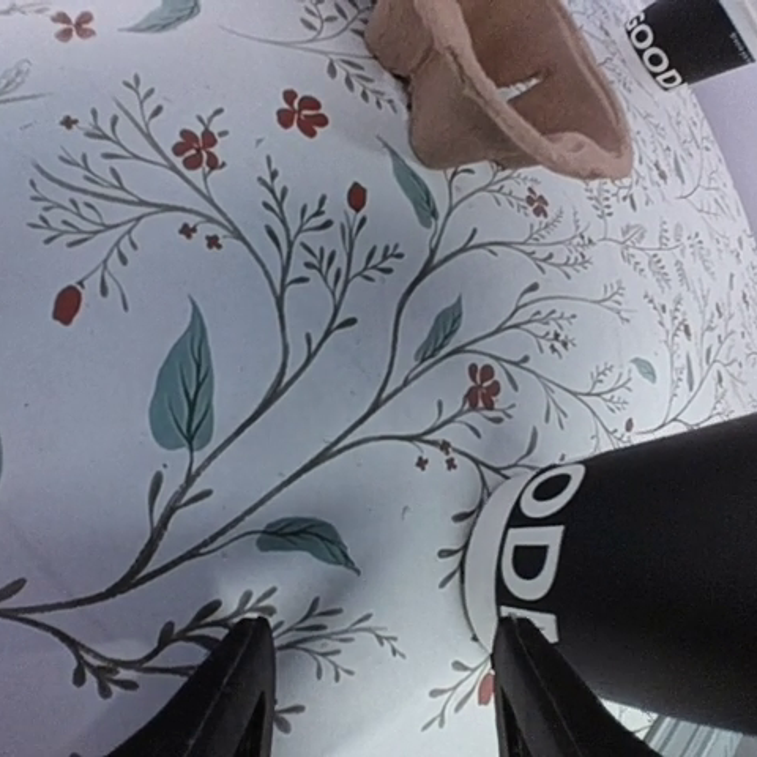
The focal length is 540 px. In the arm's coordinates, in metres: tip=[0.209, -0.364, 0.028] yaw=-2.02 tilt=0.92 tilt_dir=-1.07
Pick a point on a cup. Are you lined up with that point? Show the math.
Cup: at (705, 568)
Where the gripper would land, going straight down: (319, 620)
Gap right in the picture ≈ 0.030 m
Gap up in the picture ≈ 0.013 m
Picture right, in the arm's axes = (cos(yaw), sin(yaw)) = (cos(-2.02), sin(-2.02)) = (-0.434, -0.901)
Picture up, in the arm's axes = (-sin(yaw), cos(yaw)) = (0.901, -0.434)
Move = gap right × picture right + gap up × picture up = 0.030 × (-0.434, -0.901) + 0.013 × (0.901, -0.434) = (-0.001, -0.033) m
Target = tip + move = (0.209, -0.364) + (-0.001, -0.033) = (0.208, -0.397) m
Length of the move = √((-0.001)² + (-0.033)²) = 0.033 m
Lined up (within 0.02 m)? 0.033 ≥ 0.02, so no
